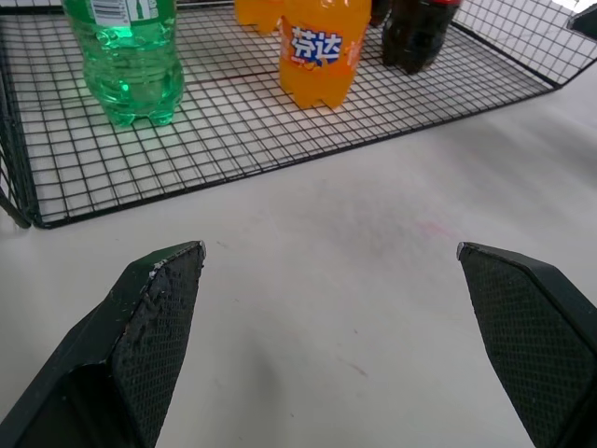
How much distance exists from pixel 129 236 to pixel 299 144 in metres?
0.13

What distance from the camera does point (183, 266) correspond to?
87mm

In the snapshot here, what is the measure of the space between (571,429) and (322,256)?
0.14m

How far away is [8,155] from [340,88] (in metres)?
0.22

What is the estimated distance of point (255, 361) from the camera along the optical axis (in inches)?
6.07

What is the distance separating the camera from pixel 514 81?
0.38m

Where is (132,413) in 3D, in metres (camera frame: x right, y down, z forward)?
(-0.028, 0.032, 0.062)

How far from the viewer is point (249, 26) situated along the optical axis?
1.200 feet

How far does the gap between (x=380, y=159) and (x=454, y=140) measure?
0.08 metres

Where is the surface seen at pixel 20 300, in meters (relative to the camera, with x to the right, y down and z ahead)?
(-0.120, 0.032, 0.156)

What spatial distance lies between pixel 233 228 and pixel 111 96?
0.395 ft

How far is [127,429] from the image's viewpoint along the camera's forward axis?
0.203ft

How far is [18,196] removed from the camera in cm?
19.3

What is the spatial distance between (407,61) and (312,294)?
0.27 metres

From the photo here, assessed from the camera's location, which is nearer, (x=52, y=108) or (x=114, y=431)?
(x=114, y=431)

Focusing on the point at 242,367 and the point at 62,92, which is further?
the point at 62,92

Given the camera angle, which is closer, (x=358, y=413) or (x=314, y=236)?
(x=358, y=413)

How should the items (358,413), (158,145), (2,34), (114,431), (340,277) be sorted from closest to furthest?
(114,431)
(358,413)
(340,277)
(158,145)
(2,34)

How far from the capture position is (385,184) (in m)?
0.25

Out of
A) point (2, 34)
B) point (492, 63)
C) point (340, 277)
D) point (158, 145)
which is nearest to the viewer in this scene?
point (340, 277)

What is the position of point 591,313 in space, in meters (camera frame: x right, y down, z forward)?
(0.051, 0.015, 0.063)

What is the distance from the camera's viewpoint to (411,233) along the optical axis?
0.22m

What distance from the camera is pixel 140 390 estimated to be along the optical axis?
64mm
